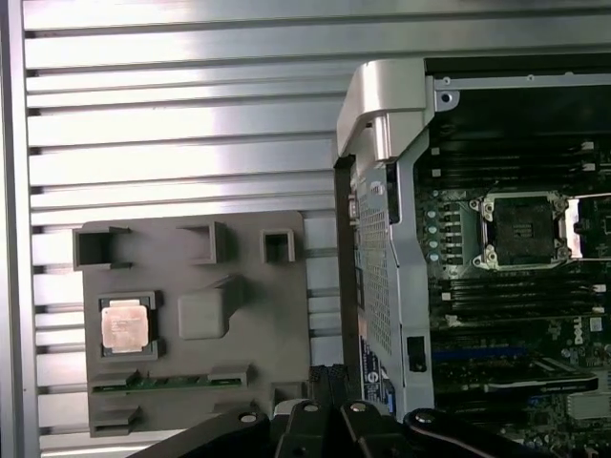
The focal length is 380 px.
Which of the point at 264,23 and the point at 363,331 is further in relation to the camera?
the point at 264,23

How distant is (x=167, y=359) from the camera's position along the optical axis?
0.368 meters

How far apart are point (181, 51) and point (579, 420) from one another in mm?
537

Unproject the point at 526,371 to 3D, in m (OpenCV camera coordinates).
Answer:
(0.182, 0.113, 0.307)

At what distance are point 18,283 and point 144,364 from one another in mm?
150

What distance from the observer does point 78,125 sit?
0.379m

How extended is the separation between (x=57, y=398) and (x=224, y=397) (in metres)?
0.166

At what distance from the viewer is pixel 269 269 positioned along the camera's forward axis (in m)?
0.373

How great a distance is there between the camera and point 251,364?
1.214ft

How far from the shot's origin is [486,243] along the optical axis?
0.361 meters

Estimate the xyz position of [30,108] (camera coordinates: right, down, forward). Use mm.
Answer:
(-278, -128, 379)

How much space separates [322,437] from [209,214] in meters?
0.310

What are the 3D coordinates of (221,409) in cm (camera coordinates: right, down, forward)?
(-7.8, 16.7, 35.6)

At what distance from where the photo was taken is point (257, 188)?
381 mm

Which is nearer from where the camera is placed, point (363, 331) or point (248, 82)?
point (363, 331)

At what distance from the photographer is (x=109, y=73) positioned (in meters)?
0.381

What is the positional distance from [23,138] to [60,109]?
47 millimetres

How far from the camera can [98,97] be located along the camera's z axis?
0.380 meters

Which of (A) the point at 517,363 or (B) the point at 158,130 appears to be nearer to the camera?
(A) the point at 517,363

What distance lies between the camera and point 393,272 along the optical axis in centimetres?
22.0

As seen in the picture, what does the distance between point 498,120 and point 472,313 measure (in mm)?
178
